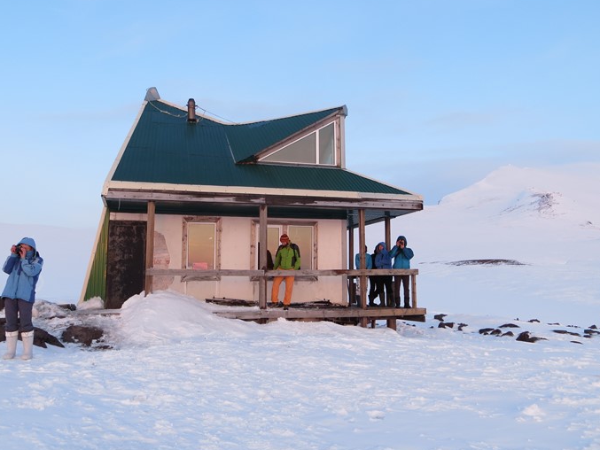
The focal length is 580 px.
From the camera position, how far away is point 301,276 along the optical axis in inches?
629

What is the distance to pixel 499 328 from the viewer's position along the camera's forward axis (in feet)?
57.3

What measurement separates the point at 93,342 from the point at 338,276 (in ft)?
25.4

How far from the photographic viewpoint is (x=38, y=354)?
9023 mm

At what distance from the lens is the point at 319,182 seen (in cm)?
1471

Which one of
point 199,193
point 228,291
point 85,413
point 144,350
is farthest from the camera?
point 228,291

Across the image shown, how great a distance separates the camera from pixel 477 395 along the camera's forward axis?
289 inches

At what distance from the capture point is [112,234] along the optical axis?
1496cm

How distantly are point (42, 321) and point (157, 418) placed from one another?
713 cm

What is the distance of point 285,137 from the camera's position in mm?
16017

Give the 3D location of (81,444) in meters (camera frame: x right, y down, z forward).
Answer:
(-1.89, 1.89, 5.02)

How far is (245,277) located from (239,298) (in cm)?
62

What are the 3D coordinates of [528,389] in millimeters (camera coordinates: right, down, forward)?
(2951, 2121, 7702)

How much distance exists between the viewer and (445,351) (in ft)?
36.6

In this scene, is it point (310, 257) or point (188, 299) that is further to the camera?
point (310, 257)

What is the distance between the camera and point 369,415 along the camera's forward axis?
6397mm

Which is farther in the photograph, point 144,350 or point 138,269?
point 138,269

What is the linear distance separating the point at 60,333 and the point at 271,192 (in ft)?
17.8

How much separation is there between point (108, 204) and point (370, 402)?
31.2ft

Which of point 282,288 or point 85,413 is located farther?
point 282,288

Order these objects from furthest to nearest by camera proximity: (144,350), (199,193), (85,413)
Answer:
(199,193)
(144,350)
(85,413)

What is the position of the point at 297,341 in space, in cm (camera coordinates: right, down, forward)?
(-5, 220, 1108)

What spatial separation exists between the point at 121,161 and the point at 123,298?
362 cm
